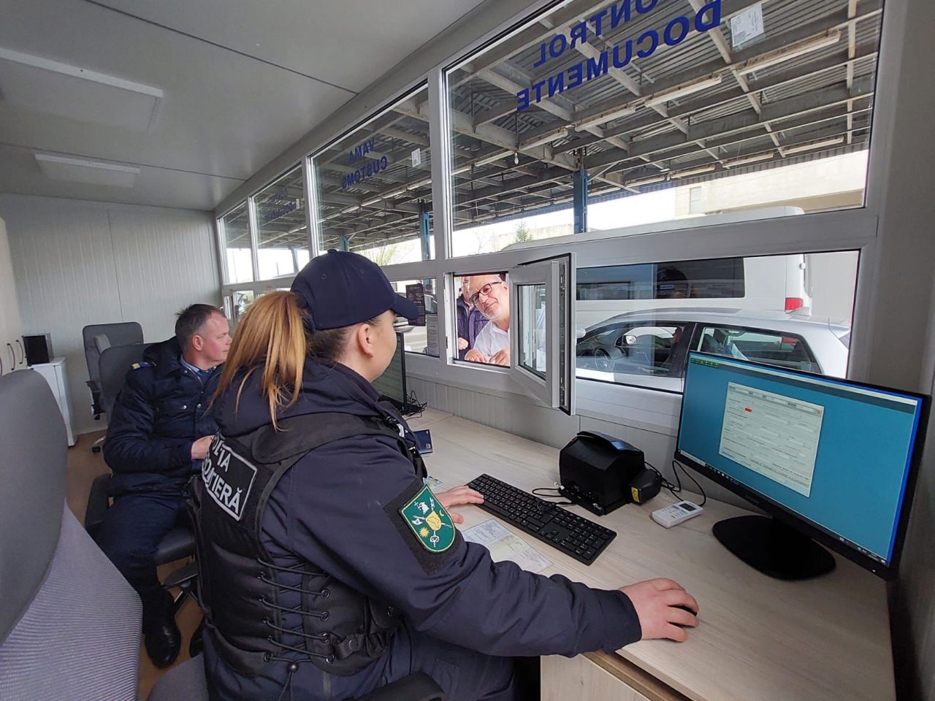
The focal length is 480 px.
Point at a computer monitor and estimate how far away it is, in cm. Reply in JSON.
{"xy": [804, 463], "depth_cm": 90.7}
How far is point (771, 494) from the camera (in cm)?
96.5
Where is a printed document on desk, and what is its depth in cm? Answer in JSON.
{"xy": [506, 546], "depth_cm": 107.9}
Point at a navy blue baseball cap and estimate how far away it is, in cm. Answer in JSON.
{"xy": [347, 290], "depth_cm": 94.4}
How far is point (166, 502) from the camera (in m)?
1.648
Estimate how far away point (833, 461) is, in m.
0.859
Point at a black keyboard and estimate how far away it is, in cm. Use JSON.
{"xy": [543, 520], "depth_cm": 115.3}
